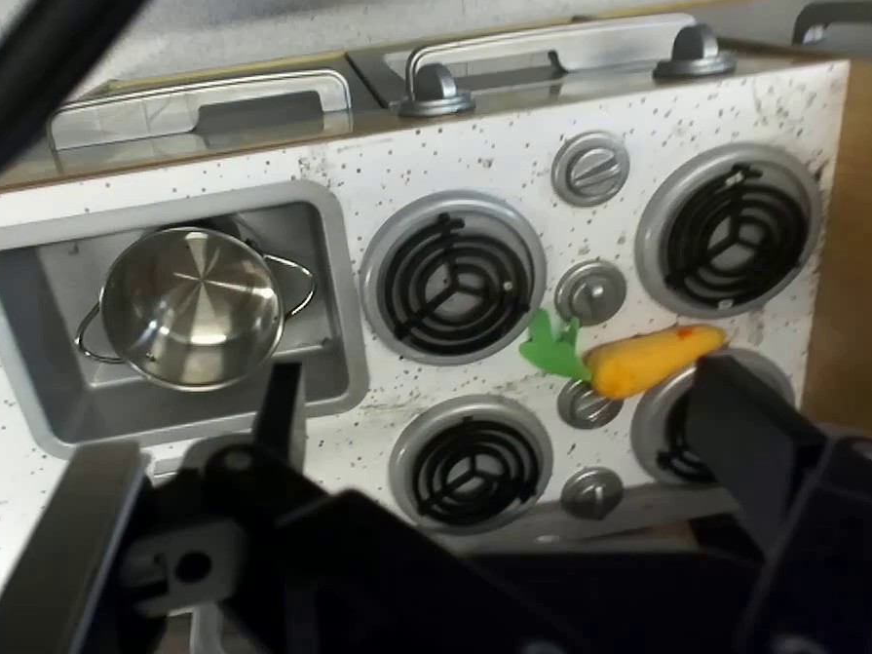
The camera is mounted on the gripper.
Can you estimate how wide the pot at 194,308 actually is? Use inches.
5.2 inches.
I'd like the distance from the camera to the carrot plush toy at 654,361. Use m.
0.549 meters.
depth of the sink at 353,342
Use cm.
54.1 centimeters.
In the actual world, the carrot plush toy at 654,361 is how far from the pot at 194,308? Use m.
0.351 meters.
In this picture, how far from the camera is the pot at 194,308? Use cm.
52.9 centimeters.
